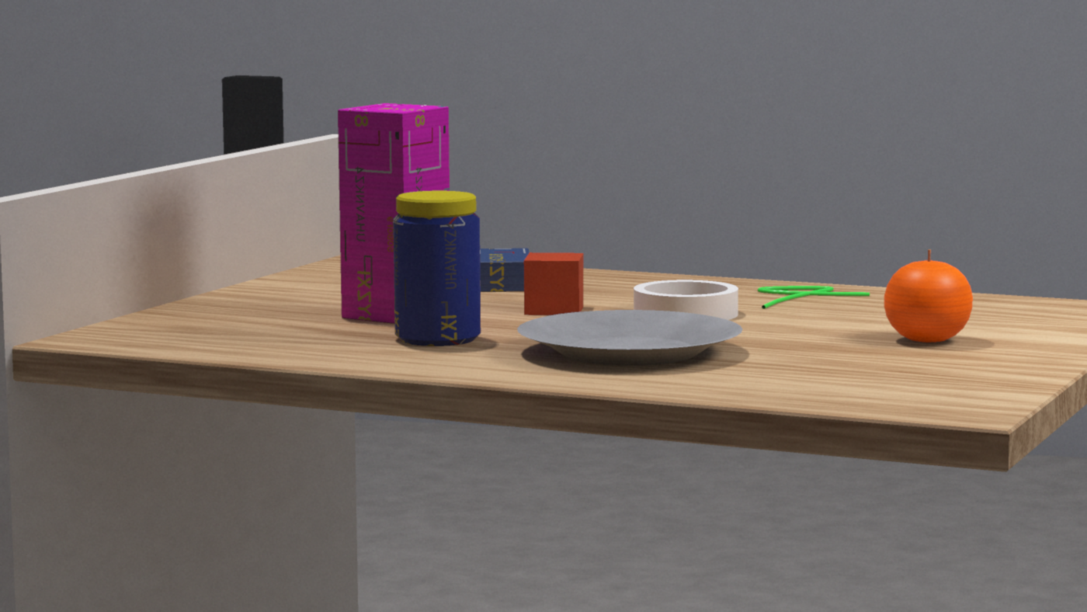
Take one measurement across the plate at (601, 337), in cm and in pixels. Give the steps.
True size ~ 16.9 cm
Edge pixels: (527, 337), (732, 337)
Size in the image = 732 - 527 = 205 px
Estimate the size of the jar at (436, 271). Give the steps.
True size ~ 13.0 cm
Edge pixels: (435, 191), (438, 345)
Size in the image = sqrt((438 - 435)**2 + (345 - 191)**2) = 154 px
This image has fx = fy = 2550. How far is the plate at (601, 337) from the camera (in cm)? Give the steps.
Distance from the camera = focal length * true size / size in the image = 2550 * 16.9 / 205 = 210.2 cm
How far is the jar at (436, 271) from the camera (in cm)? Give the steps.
Distance from the camera = focal length * true size / size in the image = 2550 * 13.0 / 154 = 215.3 cm
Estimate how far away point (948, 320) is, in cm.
212.9
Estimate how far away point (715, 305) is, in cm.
226.3
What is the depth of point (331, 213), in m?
2.66
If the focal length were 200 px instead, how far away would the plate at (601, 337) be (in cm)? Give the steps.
Distance from the camera = focal length * true size / size in the image = 200 * 16.9 / 205 = 16.5 cm
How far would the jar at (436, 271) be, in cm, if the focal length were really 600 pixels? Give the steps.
Distance from the camera = focal length * true size / size in the image = 600 * 13.0 / 154 = 50.6 cm
